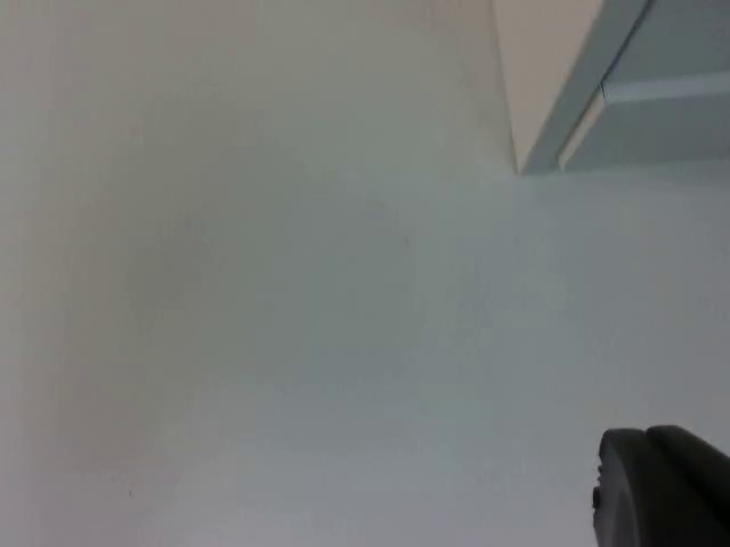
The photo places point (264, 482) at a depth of 35.2 centimetres.
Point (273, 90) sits 39.9 centimetres from the camera.
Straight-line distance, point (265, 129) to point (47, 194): 12.5 centimetres.
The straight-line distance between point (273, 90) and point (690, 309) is 25.5 centimetres.
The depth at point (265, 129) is 39.4 centimetres.
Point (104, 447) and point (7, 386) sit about 6.1 centimetres from each other.
